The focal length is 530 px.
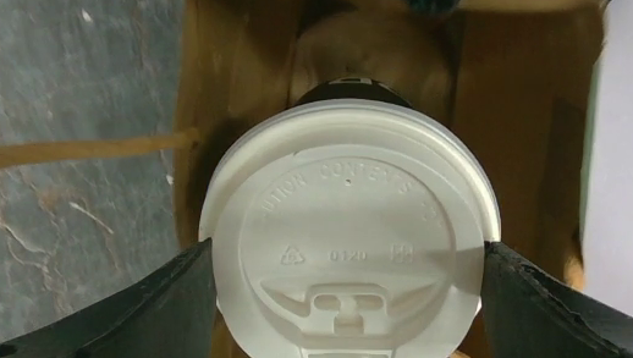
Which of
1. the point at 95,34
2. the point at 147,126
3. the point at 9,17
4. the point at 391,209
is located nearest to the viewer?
the point at 391,209

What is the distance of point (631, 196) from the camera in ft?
1.993

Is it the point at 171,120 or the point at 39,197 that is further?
the point at 171,120

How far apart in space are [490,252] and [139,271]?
11.34 inches

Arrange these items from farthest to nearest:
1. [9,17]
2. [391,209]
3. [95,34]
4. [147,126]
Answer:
1. [147,126]
2. [95,34]
3. [9,17]
4. [391,209]

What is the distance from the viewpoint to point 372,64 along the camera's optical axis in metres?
0.258

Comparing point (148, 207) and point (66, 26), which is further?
point (148, 207)

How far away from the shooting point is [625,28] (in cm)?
59.7

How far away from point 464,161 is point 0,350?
105mm

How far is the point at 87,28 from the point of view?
0.307 metres

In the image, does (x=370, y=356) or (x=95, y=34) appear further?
(x=95, y=34)

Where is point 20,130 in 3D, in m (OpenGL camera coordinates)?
(-0.161, 0.026, -0.301)

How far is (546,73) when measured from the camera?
0.161 metres

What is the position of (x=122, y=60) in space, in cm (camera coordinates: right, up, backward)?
(-11.4, 7.0, -32.3)

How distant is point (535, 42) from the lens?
16.3 cm

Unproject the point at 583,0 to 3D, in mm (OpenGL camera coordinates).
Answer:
(68, 45, -130)

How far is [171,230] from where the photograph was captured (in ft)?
1.222

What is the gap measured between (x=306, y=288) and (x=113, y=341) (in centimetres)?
7.4

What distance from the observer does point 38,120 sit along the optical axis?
30.5 cm

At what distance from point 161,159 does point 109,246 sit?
0.065 m

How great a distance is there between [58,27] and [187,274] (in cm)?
23.4

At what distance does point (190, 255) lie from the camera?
0.130 meters

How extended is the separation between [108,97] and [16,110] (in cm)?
4.8
